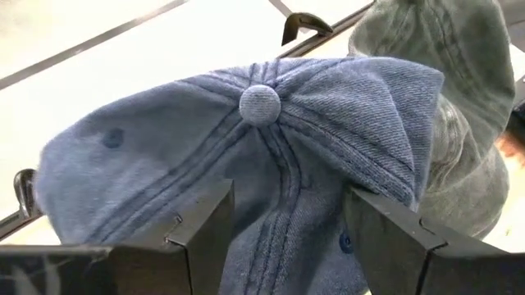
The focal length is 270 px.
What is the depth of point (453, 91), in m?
0.170
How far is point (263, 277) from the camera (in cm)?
10.2
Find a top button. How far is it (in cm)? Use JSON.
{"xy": [260, 104], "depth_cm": 10.5}
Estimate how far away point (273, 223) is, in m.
0.107
